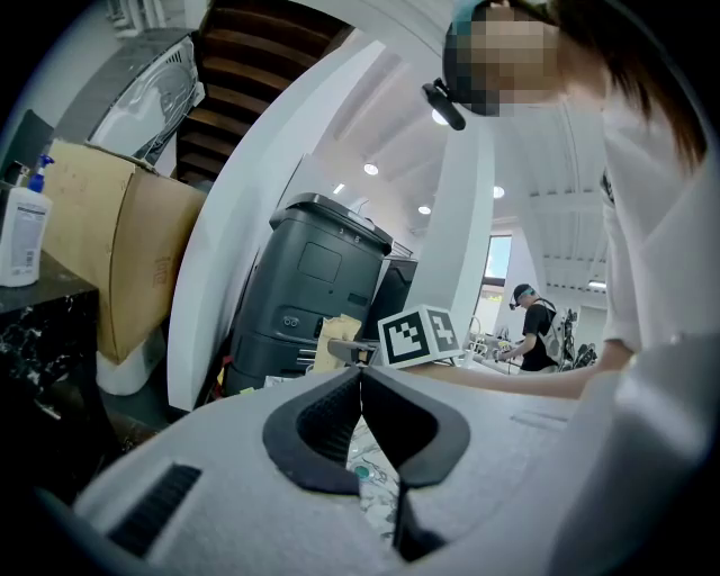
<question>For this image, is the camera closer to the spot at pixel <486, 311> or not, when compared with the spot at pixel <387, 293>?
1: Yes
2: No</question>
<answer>2</answer>
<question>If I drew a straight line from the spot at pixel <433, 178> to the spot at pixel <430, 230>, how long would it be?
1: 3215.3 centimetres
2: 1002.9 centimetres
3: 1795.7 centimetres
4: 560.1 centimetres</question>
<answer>4</answer>
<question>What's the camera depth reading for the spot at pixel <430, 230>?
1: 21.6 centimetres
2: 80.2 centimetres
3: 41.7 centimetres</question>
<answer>2</answer>
